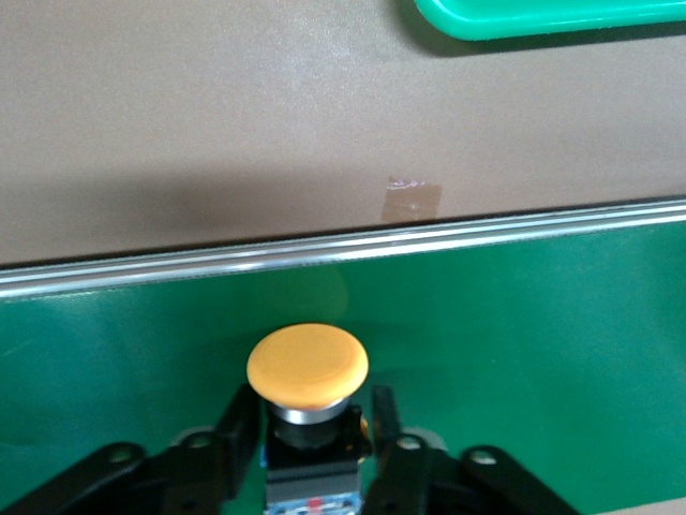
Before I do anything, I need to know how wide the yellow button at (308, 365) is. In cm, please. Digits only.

3.9

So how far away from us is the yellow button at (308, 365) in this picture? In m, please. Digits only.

0.134

